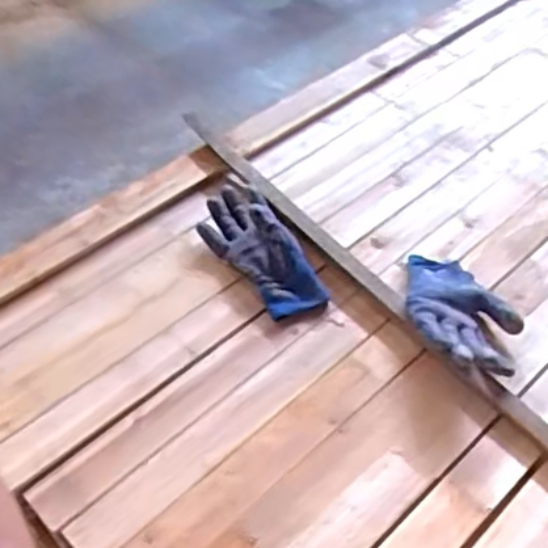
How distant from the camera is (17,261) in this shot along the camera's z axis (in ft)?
3.293

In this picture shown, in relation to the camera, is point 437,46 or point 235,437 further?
point 437,46

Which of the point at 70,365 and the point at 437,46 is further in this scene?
the point at 437,46

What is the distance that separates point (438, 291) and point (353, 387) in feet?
0.560

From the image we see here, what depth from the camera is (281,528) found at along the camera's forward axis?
30.77 inches

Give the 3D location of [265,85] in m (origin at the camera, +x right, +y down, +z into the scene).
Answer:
(-0.026, -0.563, 2.209)

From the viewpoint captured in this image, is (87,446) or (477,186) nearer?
(87,446)

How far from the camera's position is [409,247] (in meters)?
1.059

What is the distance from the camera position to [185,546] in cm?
76.9

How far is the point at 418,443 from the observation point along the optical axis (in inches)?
33.78

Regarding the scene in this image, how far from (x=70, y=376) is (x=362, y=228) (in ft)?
1.536

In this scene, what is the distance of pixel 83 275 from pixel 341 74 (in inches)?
22.02

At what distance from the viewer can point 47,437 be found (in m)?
0.823

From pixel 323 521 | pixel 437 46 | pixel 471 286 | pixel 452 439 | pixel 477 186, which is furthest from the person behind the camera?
pixel 437 46

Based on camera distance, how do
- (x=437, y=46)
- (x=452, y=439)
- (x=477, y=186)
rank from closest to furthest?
1. (x=452, y=439)
2. (x=477, y=186)
3. (x=437, y=46)

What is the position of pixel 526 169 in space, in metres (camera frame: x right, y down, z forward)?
(0.394, -0.163, 1.170)

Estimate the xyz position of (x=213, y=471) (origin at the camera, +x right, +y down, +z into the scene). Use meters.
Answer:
(-0.067, 0.215, 0.822)

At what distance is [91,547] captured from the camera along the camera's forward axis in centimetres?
75.6

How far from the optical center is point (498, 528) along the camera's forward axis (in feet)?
2.632

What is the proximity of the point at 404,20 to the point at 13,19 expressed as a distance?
138.2 cm

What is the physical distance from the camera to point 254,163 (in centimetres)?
113.7

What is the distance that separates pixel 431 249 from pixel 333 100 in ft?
1.028

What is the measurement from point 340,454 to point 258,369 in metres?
0.142
